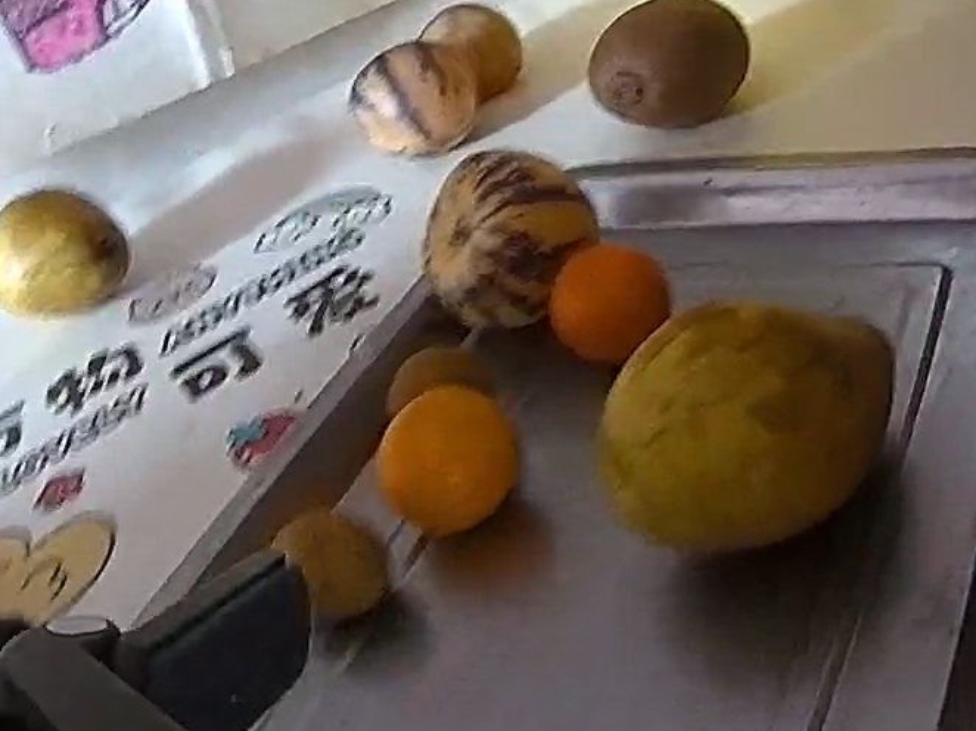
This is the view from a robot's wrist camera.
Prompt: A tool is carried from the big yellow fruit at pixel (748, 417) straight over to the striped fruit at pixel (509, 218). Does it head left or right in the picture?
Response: left

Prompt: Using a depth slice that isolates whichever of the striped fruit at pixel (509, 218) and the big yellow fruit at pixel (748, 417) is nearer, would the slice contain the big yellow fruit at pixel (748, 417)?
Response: yes

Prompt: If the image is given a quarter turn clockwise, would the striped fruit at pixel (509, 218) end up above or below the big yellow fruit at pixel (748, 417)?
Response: above

